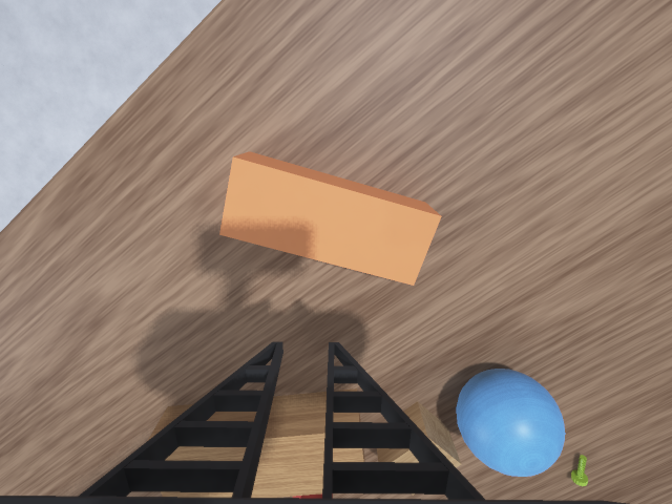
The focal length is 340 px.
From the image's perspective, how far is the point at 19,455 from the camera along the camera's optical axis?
0.971 feet

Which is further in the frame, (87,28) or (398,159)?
(87,28)

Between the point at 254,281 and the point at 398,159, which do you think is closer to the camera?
the point at 398,159

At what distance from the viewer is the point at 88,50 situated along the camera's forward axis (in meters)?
0.92

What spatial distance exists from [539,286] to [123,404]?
0.33 meters

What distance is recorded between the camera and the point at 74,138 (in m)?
1.00

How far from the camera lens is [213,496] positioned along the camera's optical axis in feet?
0.84

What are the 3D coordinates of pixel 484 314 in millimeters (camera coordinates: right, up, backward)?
(107, -45, -247)

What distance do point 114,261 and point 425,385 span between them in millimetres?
244

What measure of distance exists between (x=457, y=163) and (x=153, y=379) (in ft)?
0.89

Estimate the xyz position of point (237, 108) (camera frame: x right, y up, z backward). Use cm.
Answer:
(-5.7, 8.3, -19.8)

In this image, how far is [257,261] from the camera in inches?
9.14

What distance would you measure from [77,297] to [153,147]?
12.5 centimetres

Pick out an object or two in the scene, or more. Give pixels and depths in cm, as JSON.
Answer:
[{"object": "ball", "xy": [510, 422], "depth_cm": 20.9}, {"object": "block", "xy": [327, 217], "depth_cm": 18.5}, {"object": "bolt", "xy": [580, 474], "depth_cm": 29.3}]

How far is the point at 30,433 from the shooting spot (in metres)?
0.29

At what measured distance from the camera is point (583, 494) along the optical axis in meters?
0.31

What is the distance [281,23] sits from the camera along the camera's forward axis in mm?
184

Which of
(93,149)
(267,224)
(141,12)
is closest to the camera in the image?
(267,224)
